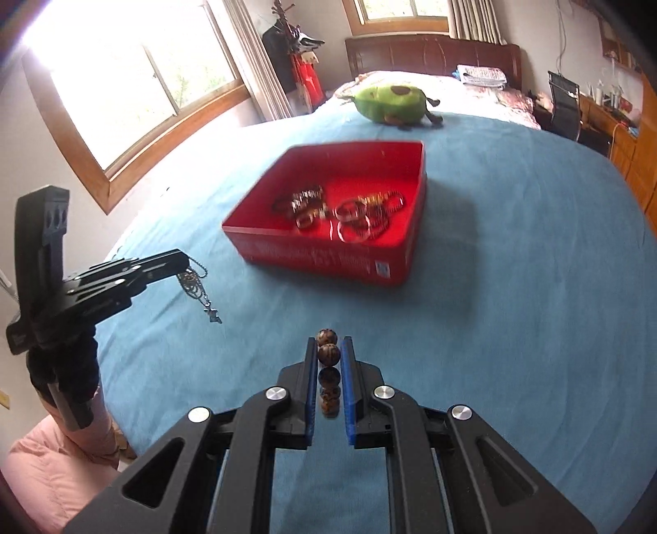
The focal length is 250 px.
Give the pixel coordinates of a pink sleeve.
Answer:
(53, 464)

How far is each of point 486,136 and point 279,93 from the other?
6.532ft

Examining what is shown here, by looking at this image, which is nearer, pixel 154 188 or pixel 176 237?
pixel 176 237

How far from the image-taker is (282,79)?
1.751m

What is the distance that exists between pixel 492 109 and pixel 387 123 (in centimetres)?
146.5

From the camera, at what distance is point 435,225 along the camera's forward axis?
0.314m

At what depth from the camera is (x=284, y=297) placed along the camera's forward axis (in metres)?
0.310

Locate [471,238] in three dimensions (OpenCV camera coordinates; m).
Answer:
(0.185, -0.053, 0.285)

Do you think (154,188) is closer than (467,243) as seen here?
No

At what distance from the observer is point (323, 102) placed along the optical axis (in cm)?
203.4

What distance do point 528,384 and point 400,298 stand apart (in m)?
0.173

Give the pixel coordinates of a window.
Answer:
(136, 82)

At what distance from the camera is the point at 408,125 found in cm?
50.6

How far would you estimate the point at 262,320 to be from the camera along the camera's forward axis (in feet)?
0.983

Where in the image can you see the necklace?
(196,286)

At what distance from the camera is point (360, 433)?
63 millimetres

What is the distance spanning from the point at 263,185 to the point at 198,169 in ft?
1.679

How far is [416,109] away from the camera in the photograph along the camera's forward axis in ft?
1.527

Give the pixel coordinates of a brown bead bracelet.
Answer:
(329, 372)

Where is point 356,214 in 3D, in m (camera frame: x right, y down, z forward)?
(0.042, -0.096, 0.360)

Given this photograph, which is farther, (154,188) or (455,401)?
(154,188)
